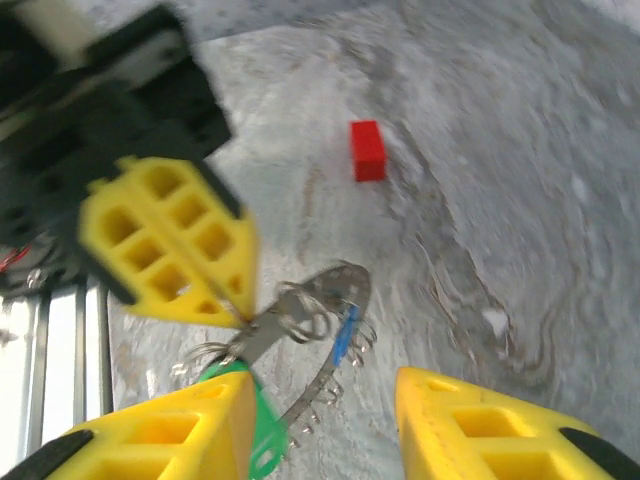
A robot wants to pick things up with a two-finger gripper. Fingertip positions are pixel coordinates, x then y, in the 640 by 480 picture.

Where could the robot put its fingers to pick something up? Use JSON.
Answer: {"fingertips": [[341, 158], [390, 155]]}

